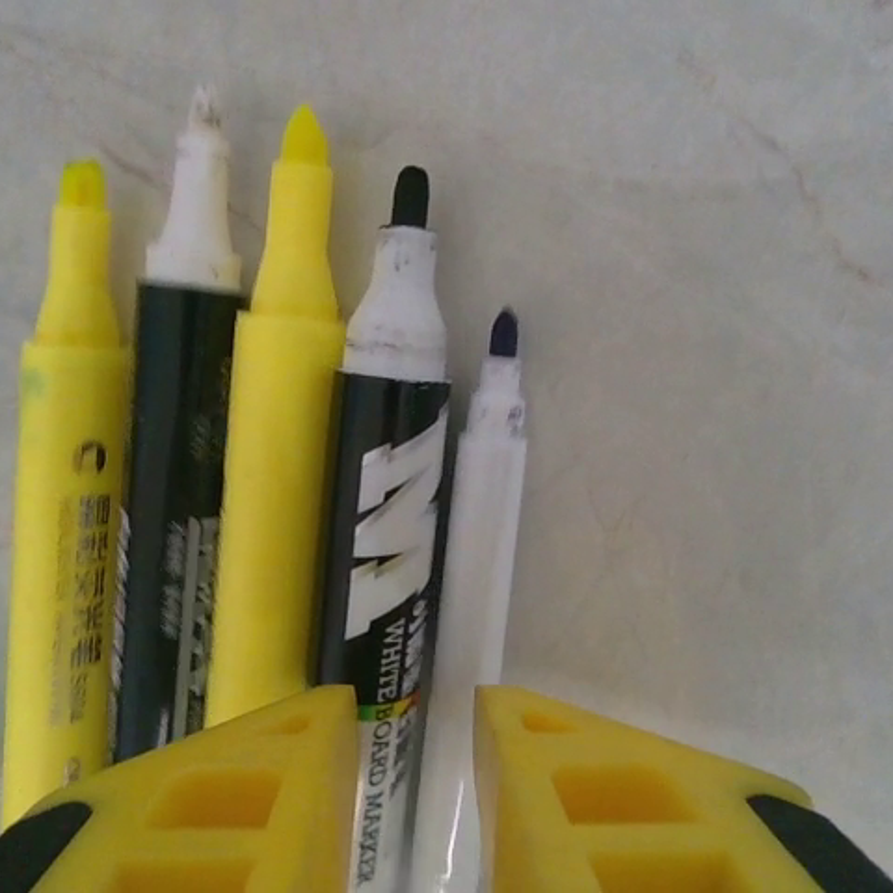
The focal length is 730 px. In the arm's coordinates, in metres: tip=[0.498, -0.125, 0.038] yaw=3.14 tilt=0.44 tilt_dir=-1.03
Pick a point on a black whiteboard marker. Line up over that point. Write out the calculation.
Black whiteboard marker: at (384, 503)
Spot straight below the gripper: (422, 713)
Gap right in the picture: about -0.004 m
Gap up in the picture: about 0.029 m
Picture right, in the arm's axes = (cos(yaw), sin(yaw)) = (cos(3.14), sin(3.14)) = (-1.000, 0.002)
Picture up, in the arm's axes = (-sin(yaw), cos(yaw)) = (-0.002, -1.000)
Move = gap right * picture right + gap up * picture up = -0.004 * (-1.000, 0.002) + 0.029 * (-0.002, -1.000) = (0.004, -0.029) m
Target = tip + move = (0.498, -0.125) + (0.004, -0.029) = (0.502, -0.154) m
Distance to move = sqrt(0.004^2 + (-0.029)^2) = 0.029 m
Lined up before the move (within 0.02 m)? 0.029 >= 0.02, so no
